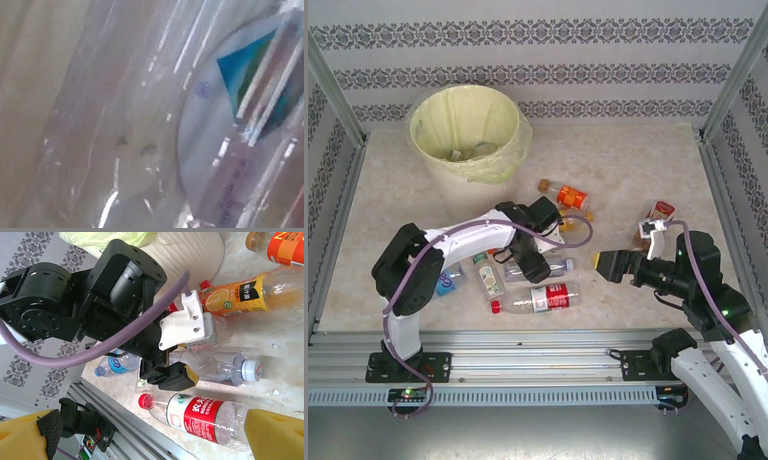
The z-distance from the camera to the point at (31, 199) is 126 mm.
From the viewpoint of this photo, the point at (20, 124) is 119 mm away.
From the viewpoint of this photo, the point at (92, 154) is 127 mm away.
